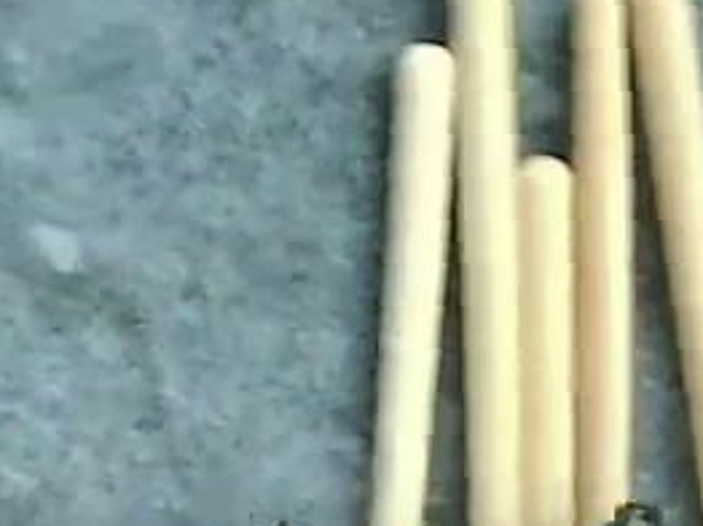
Point <170, 234> has a depth from the camera of 12.4cm.
Point <591, 4> is at a depth of 11.9cm.
Point <666, 165> is at a depth of 12.2cm.
Point <664, 393> appears at a camera distance of 13.0cm.
The distance of point <535, 106> from point <355, 422> is about 3.8cm.
